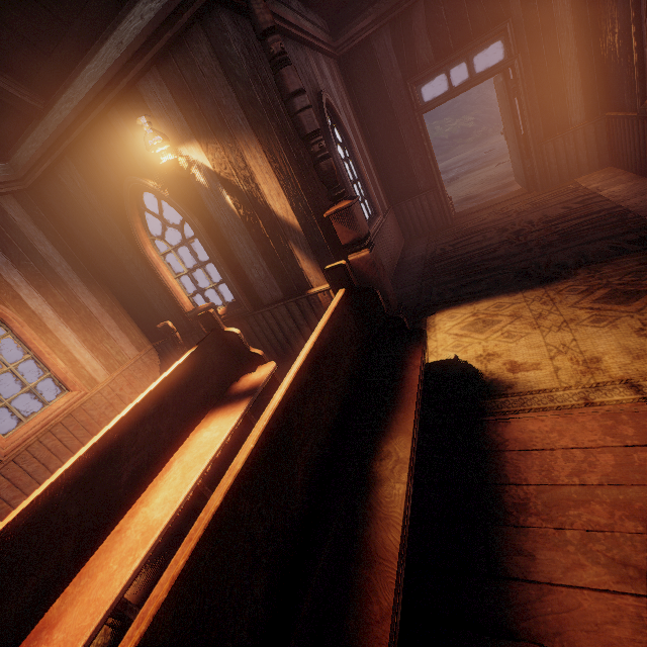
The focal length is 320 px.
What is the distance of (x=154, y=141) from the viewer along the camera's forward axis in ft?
12.6

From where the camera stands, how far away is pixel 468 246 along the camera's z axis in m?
5.37

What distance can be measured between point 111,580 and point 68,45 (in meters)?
5.12

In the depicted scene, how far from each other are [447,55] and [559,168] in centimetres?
285

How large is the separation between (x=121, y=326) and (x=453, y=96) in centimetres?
713

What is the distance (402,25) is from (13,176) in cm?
665

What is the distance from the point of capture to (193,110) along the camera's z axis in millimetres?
3521

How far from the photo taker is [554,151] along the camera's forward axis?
5.82 metres

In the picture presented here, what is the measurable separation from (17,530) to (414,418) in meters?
2.54

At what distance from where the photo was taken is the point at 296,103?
322 centimetres

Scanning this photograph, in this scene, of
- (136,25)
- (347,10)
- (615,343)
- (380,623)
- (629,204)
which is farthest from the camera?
(347,10)

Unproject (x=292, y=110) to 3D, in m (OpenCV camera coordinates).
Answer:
(-0.31, -2.15, 3.26)

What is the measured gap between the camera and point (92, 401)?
4.87m

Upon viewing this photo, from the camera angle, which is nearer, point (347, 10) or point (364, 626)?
point (364, 626)

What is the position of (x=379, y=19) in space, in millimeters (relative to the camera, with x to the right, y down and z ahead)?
(975, -5279, 5621)

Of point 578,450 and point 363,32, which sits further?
point 363,32

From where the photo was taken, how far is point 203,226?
14.0ft

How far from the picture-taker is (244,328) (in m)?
4.94

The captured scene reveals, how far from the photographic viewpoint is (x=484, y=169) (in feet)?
50.0

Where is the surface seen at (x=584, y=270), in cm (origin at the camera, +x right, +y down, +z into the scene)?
(273, -55, 338)

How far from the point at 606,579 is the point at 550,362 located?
4.88 feet

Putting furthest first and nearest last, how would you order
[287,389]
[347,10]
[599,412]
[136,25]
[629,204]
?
1. [347,10]
2. [629,204]
3. [136,25]
4. [599,412]
5. [287,389]

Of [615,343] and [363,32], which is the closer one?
[615,343]
